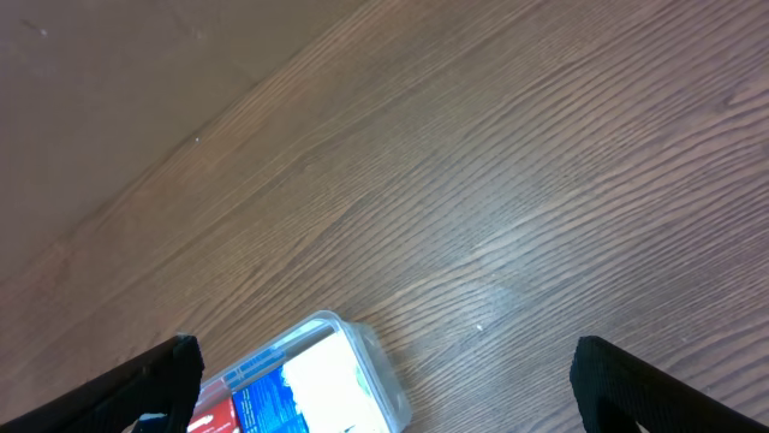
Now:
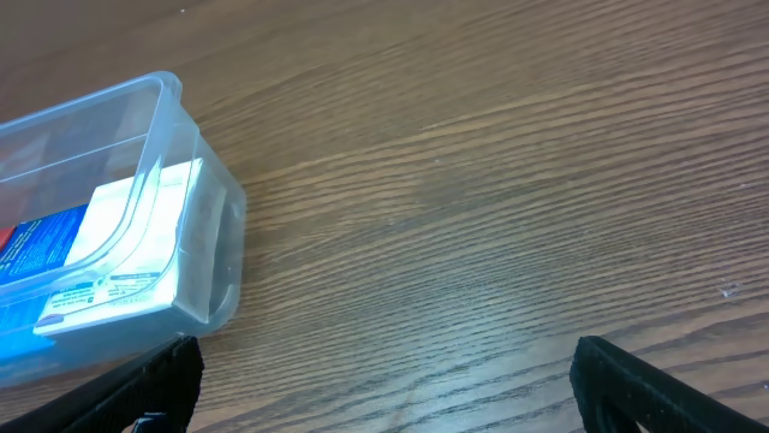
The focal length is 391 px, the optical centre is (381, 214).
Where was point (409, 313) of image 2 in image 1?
[516, 387]
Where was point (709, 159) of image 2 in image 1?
[664, 246]
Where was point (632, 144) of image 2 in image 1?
[616, 241]
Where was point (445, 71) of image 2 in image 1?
[469, 189]
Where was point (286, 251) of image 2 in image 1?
[421, 363]
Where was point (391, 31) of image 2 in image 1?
[408, 149]
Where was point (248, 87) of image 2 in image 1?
[314, 224]
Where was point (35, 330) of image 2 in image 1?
out of view
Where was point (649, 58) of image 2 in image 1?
[613, 158]
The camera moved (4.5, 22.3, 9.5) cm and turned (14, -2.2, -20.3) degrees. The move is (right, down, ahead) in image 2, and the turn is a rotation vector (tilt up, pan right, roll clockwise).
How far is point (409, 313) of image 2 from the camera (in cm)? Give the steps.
In image 1: (516, 387)
Lens distortion: small
Corrected for the turn = (516, 387) rotated by (-14, 2.2, 20.3) degrees = (457, 569)
Parallax in y = 569 − 313 = 256 px
Pixels from centre = 569 − 214 = 355 px
Depth = (focal length × move down − pixels from centre × move ahead) / parallax = (391 × 22.3 − 355 × 9.5) / 256 = (8719.3 − 3372.5) / 256 = 5346.8 / 256 = 20.9 cm
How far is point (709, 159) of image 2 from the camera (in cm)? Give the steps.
In image 1: (664, 246)
Lens distortion: small
Corrected for the turn = (664, 246) rotated by (-14, 2.2, 20.3) degrees = (663, 460)
Parallax in y = 460 − 159 = 301 px
Pixels from centre = 460 − 214 = 246 px
Depth = (focal length × move down − pixels from centre × move ahead) / parallax = (391 × 22.3 − 246 × 9.5) / 301 = (8719.3 − 2337) / 301 = 6382.3 / 301 = 21.2 cm
